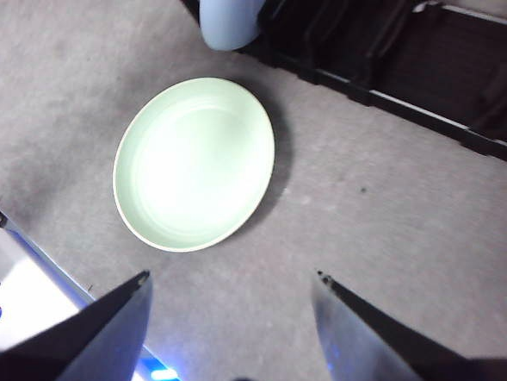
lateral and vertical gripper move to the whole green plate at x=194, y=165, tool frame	Left: 4.9 centimeters, down: 4.6 centimeters
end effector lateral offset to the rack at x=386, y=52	Right: 14.4 centimeters
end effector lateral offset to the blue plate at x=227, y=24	Left: 1.0 centimeters
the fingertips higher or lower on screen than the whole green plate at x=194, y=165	Lower
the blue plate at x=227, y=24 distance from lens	38.1 centimeters
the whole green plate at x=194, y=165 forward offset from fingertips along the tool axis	31.9 centimeters
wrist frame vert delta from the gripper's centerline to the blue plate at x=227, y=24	Up: 10.0 centimeters
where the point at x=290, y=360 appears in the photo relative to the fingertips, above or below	Below
